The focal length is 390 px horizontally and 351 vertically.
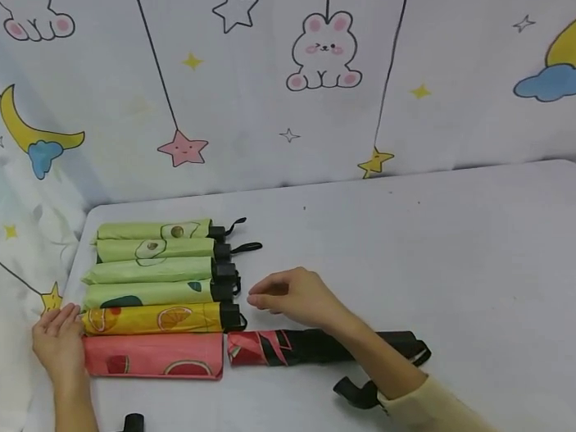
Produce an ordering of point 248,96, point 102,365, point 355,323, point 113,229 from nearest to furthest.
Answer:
point 355,323 → point 102,365 → point 248,96 → point 113,229

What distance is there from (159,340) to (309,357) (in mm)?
231

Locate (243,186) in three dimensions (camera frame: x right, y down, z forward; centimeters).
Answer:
(-9.7, -7.1, 84.9)

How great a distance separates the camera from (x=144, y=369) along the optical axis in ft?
1.887

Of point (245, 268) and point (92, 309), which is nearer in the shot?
point (92, 309)

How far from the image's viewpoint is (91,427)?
467 mm

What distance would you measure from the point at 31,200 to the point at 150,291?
0.283 m

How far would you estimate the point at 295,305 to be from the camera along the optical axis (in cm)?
53.3

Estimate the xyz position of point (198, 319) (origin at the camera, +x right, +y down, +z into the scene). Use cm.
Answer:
(-14.3, 18.4, 61.0)

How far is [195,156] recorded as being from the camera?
30.00 inches

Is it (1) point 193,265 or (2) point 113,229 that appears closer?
(1) point 193,265

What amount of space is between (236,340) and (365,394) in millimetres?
182

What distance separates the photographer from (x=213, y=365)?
584 millimetres

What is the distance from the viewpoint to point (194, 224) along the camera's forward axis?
73.5 cm

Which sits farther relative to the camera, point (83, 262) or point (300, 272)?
point (83, 262)

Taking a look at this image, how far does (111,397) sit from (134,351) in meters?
0.082

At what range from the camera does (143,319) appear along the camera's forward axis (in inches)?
23.55

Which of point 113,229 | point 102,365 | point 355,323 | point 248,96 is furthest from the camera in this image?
point 113,229

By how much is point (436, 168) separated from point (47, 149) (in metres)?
0.791

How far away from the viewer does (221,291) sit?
2.123 ft

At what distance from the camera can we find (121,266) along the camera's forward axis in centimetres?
66.3

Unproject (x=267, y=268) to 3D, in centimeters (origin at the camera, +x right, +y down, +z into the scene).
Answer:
(-3.9, 10.6, 72.2)

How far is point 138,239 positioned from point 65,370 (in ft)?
0.994
